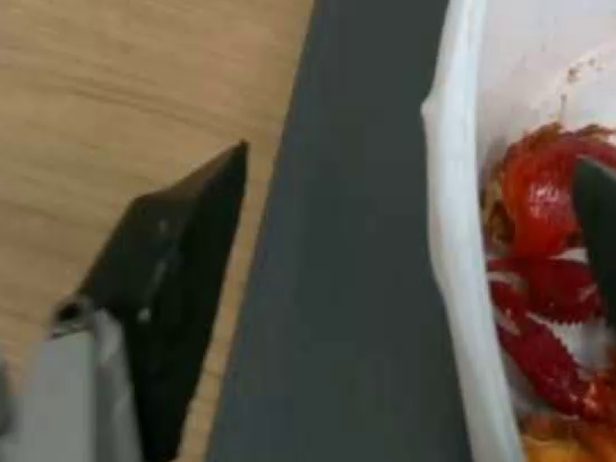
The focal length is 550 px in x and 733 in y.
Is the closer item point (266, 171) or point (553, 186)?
point (553, 186)

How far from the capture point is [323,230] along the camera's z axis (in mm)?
191

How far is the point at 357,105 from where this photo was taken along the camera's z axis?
0.667 ft

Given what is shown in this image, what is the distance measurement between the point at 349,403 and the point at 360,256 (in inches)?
1.45

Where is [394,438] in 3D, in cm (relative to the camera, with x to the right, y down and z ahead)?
(2.7, 4.8, 17.0)

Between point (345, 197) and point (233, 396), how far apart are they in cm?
6.2

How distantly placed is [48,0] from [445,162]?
18.8 centimetres

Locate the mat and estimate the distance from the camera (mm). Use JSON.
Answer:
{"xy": [356, 233], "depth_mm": 189}

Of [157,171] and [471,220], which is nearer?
[471,220]

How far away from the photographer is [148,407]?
9.9cm

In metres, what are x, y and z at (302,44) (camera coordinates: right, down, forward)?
(-0.002, -0.054, 0.212)

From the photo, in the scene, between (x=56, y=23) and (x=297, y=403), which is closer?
(x=297, y=403)

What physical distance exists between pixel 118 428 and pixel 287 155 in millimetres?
118

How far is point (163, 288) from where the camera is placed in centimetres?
10.0

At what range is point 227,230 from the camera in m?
0.131

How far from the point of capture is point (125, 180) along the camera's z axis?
0.201 metres

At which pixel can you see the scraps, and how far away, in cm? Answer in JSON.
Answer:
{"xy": [547, 189], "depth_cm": 16.0}

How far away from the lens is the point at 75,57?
0.217m

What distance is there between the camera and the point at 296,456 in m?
0.170
